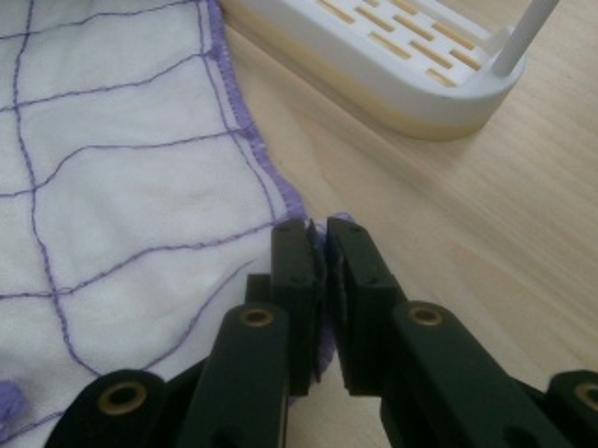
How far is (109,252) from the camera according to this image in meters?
0.140

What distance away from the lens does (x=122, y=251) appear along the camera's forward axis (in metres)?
0.141

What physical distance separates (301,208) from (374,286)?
0.081 meters

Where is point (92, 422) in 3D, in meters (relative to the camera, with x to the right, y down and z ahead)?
(-0.026, 0.025, 0.050)

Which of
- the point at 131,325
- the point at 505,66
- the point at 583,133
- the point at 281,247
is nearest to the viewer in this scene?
the point at 281,247

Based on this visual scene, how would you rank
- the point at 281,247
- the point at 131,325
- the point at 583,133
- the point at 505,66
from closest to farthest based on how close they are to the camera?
the point at 281,247 < the point at 131,325 < the point at 505,66 < the point at 583,133

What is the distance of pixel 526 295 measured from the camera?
0.482 feet

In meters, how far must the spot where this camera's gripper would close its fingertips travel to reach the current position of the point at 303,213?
0.041

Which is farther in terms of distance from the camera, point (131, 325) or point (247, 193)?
point (247, 193)

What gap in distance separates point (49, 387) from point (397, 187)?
139 mm

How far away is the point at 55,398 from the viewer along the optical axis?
0.118 meters

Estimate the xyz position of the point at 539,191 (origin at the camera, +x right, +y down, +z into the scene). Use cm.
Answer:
(9.6, -1.3, 16.8)

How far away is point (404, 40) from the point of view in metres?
0.184

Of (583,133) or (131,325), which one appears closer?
(131,325)

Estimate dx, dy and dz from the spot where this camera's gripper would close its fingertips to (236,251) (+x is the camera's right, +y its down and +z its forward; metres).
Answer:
(-0.025, 0.003, 0.032)

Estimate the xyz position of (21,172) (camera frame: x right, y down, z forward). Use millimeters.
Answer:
(-108, -20, 151)

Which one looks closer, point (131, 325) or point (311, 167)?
point (131, 325)

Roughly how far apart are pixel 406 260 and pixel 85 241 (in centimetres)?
11.6

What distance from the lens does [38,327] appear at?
0.127 metres

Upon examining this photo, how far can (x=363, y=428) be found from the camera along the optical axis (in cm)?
12.3

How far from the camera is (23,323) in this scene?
0.127 metres

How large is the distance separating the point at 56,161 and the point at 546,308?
0.623 ft

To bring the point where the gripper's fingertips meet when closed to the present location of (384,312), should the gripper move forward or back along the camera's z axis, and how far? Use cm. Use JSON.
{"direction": "back", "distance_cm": 3.7}

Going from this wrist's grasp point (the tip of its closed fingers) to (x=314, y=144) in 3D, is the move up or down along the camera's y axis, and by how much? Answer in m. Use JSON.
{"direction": "up", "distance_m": 0.039}

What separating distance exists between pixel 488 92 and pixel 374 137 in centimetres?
4.5

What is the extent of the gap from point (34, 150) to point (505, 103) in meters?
0.204

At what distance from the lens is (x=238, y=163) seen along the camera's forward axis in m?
0.161
